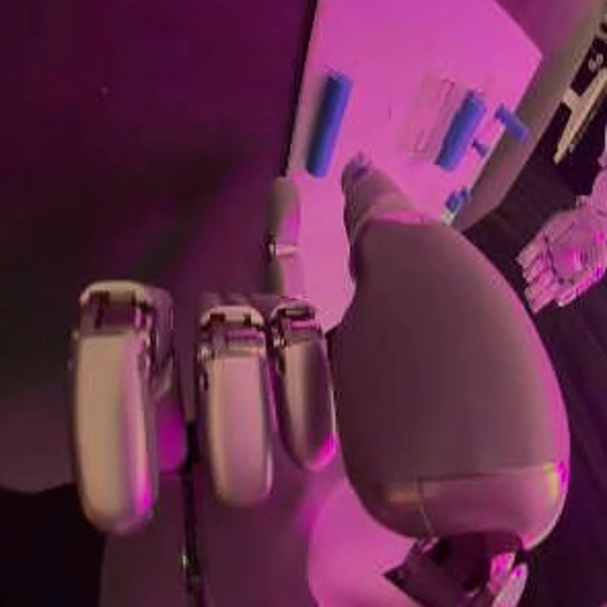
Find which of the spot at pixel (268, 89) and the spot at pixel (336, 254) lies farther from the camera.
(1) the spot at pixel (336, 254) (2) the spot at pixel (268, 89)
(1)
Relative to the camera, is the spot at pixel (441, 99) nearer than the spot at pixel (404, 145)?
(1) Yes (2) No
(1)
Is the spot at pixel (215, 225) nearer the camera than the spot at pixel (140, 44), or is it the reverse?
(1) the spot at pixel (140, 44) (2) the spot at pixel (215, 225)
(1)
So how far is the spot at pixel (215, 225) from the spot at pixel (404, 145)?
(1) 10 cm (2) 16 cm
(2)
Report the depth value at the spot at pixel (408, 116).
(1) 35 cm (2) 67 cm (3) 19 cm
(3)
